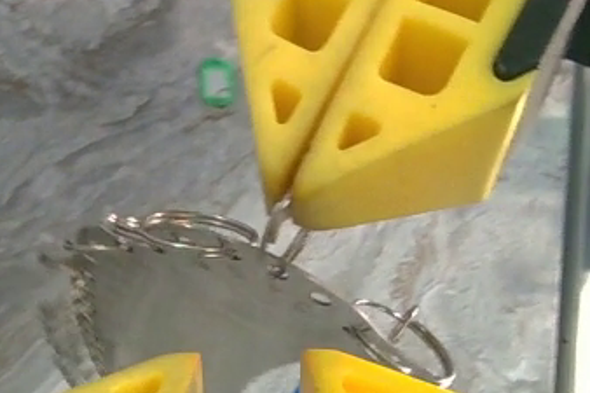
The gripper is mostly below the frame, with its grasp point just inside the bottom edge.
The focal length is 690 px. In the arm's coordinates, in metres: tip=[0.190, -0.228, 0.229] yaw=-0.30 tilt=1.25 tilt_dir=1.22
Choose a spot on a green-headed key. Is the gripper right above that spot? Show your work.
Green-headed key: pixel (219, 82)
Going straight down, the gripper lands: below the image
Gap right in the image ≈ 0.012 m
Gap up in the image ≈ 0.310 m
Image right, in the arm's axes = (cos(yaw), sin(yaw)) = (cos(-0.30), sin(-0.30)) = (0.955, -0.296)
Image up, in the arm's axes = (-sin(yaw), cos(yaw)) = (0.296, 0.955)
Move = gap right × image right + gap up × image up = 0.012 × (0.955, -0.296) + 0.310 × (0.296, 0.955) = (0.103, 0.292) m
New position = tip + move = (0.190, -0.228) + (0.103, 0.292) = (0.293, 0.064) m
Distance to move = √(0.103² + 0.292²) = 0.310 m
Lined up (within 0.02 m)? 0.310 ≥ 0.02, so no
